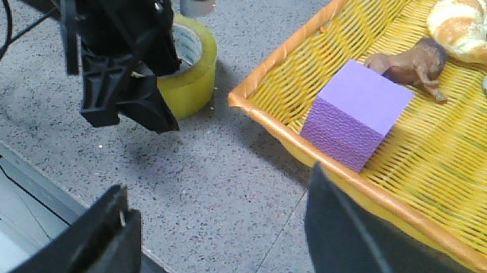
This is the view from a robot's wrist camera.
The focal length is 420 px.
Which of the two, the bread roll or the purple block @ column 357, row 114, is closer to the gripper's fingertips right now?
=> The purple block.
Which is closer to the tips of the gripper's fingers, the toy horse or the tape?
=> The tape.
